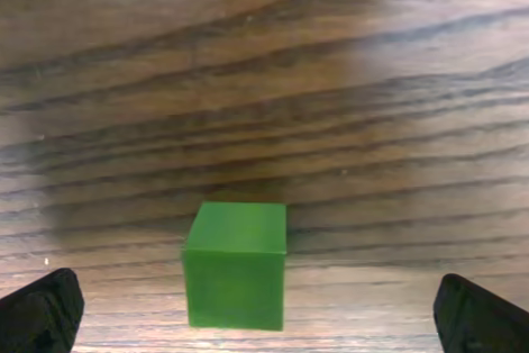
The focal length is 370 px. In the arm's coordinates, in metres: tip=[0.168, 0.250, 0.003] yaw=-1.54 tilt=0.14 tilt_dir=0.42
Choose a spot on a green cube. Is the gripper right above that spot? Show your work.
Green cube: pixel (234, 249)
Where the gripper would land: (257, 292)
Error right in the image ≈ -0.006 m
Error up in the image ≈ 0.016 m
Image right, in the arm's axes = (cos(yaw), sin(yaw)) = (cos(-1.54), sin(-1.54)) = (0.031, -1.000)
Image up, in the arm's axes = (-sin(yaw), cos(yaw)) = (1.000, 0.031)
Move = error right · image right + error up · image up = -0.006 · (0.031, -1.000) + 0.016 · (1.000, 0.031) = (0.016, 0.006) m
Goal = tip + move = (0.168, 0.250) + (0.016, 0.006) = (0.184, 0.256) m
Length of the move = √(0.016² + 0.006²) = 0.017 m
Lined up (within 0.02 m)? 0.017 < 0.02, so yes
